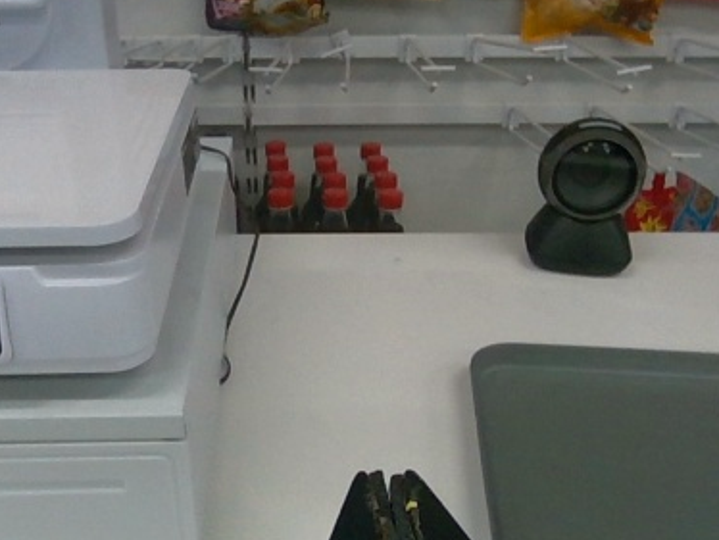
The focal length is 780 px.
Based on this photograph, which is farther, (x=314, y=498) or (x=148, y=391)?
(x=314, y=498)

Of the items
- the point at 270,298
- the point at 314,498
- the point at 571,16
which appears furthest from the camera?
the point at 571,16

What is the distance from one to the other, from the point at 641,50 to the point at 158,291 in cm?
98.7

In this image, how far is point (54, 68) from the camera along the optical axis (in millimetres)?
624

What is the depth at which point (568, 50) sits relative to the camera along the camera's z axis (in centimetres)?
113.6

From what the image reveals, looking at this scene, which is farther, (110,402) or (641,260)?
(641,260)

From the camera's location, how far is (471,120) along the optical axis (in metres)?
1.181

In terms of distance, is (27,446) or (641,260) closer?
(27,446)

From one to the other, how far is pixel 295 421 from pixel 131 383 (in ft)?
0.548

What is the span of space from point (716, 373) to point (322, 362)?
0.929 feet

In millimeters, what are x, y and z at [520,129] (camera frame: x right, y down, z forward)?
(238, -208, 1197)

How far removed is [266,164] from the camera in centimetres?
107.6

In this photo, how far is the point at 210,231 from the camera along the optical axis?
0.517 metres

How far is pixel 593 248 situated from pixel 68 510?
1.674ft

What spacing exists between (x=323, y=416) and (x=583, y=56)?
82.1cm

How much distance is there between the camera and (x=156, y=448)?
1.132 feet

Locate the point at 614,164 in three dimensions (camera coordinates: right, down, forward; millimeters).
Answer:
(217, -89, 688)

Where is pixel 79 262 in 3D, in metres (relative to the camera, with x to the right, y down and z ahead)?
(-0.116, -0.003, 0.319)

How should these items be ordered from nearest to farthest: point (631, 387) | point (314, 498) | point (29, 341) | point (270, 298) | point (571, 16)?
1. point (29, 341)
2. point (314, 498)
3. point (631, 387)
4. point (270, 298)
5. point (571, 16)

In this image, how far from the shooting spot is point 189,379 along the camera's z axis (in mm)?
365

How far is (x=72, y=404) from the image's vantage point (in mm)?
338

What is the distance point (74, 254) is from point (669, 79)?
41.97 inches

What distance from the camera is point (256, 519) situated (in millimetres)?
420
